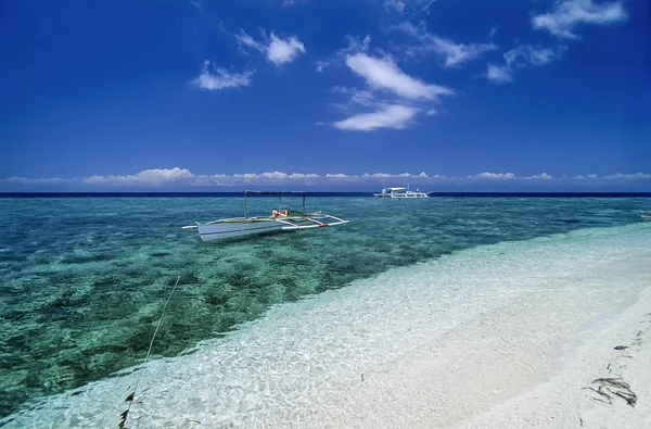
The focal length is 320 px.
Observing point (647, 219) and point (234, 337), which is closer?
point (234, 337)

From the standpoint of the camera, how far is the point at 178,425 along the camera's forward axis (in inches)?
176

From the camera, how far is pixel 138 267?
14086 mm

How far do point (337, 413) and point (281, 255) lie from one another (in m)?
12.5

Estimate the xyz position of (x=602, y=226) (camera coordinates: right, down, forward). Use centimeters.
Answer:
(2471, 106, 2814)

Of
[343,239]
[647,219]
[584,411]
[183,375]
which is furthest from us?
[647,219]

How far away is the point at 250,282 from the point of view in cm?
1178

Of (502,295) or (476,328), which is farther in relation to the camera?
(502,295)

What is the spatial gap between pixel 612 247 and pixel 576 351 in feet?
52.6

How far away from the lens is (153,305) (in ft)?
30.9

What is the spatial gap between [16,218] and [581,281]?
51.0 m

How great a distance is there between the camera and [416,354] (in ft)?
20.1

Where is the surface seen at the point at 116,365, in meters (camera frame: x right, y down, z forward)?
(-4.07, 2.94, 6.14)

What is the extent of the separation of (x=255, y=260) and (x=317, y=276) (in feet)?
14.5

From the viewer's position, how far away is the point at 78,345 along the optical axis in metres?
6.95

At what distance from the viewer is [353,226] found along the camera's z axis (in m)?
30.5

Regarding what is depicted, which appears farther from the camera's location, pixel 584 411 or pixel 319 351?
pixel 319 351

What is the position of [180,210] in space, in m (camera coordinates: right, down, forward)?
(-24.82, -0.74, 54.09)

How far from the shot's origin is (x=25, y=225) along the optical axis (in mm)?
29953

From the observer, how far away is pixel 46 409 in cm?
490

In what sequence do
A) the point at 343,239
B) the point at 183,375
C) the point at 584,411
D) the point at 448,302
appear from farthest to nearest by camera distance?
the point at 343,239 → the point at 448,302 → the point at 183,375 → the point at 584,411

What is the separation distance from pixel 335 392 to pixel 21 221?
43639 mm

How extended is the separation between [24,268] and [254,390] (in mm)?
14683
